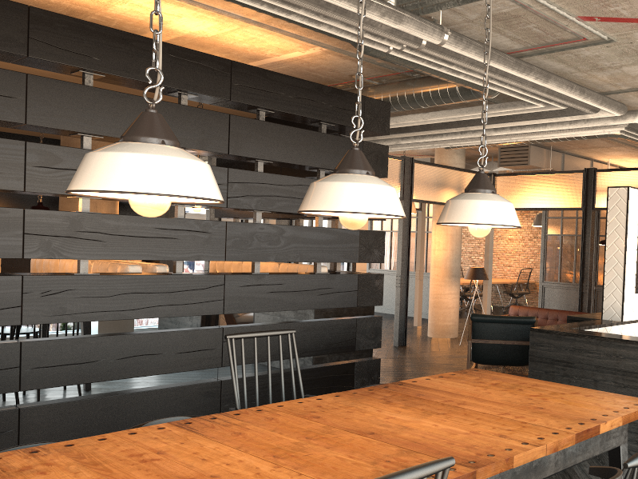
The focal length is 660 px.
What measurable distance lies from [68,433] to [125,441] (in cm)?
248

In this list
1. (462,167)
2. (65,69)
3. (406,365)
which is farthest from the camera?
(462,167)

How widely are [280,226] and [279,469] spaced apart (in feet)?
11.7

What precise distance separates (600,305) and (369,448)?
9143 millimetres

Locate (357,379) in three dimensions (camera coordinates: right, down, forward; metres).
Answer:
(0.33, 1.23, 6.00)

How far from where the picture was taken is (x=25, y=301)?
456 cm

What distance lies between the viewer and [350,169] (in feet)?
7.56

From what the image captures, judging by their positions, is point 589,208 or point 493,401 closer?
point 493,401

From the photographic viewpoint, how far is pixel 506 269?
648 inches

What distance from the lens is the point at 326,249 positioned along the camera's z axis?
5.78 metres

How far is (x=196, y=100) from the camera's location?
212 inches

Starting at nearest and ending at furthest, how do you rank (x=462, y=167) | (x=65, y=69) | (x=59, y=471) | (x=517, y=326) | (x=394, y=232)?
(x=59, y=471) < (x=65, y=69) < (x=517, y=326) < (x=462, y=167) < (x=394, y=232)

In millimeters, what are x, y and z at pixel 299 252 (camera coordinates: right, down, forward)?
(-138, 104, 5626)

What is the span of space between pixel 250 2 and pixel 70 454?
252 centimetres

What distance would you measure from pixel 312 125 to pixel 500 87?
1680 mm

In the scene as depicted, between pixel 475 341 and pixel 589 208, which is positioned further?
pixel 589 208

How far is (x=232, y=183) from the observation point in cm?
529

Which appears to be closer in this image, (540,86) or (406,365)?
(540,86)

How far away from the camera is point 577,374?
4.84 meters

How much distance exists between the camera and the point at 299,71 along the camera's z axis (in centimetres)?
687

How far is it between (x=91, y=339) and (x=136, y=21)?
256 centimetres

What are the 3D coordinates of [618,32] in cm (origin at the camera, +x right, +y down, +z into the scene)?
(213, -154, 455)

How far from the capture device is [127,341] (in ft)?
16.0
